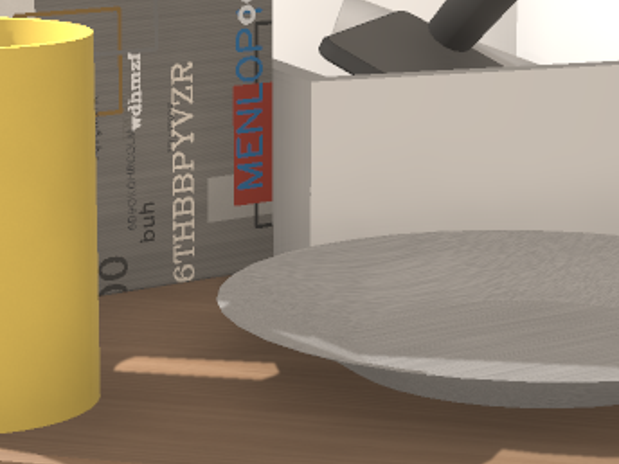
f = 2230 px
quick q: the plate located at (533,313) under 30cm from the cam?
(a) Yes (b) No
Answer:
(b)
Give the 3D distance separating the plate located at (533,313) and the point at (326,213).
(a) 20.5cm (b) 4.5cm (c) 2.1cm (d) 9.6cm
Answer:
(d)
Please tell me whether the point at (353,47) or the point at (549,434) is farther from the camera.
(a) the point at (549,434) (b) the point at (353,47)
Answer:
(b)
